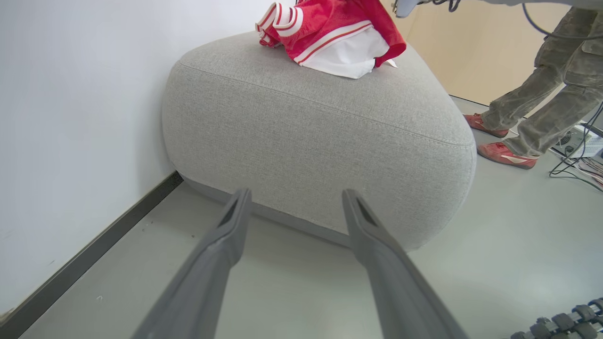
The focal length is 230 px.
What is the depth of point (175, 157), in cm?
46.6
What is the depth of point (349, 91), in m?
0.353
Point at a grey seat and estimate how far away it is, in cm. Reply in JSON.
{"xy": [294, 132], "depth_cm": 35.6}
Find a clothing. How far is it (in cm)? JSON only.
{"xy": [338, 34], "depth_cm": 35.4}
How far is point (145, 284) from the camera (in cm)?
41.9
